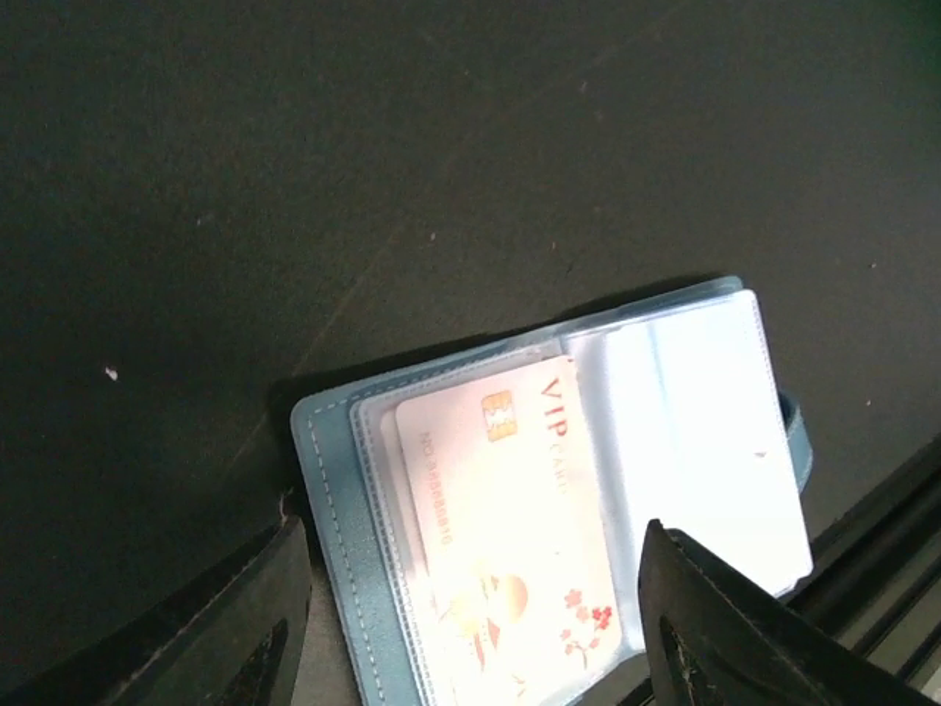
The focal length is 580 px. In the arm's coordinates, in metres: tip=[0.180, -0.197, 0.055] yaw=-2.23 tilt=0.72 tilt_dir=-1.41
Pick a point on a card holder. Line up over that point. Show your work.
Card holder: pixel (371, 537)
Where the gripper would land: (388, 513)
Offset right in the image ~ -0.004 m
Offset up in the image ~ -0.005 m
Image right, in the arm's axes = (cos(yaw), sin(yaw)) = (cos(-2.23), sin(-2.23)) = (-0.612, -0.790)
Image up, in the arm's axes = (-sin(yaw), cos(yaw)) = (0.790, -0.612)
Move = offset right * image right + offset up * image up = -0.004 * (-0.612, -0.790) + (-0.005) * (0.790, -0.612) = (-0.002, 0.006) m
New position = tip + move = (0.180, -0.197) + (-0.002, 0.006) = (0.178, -0.191) m
Length of the move = sqrt((-0.002)**2 + 0.006**2) = 0.006 m
Already lined up (within 0.02 m)? 0.006 < 0.02, so yes
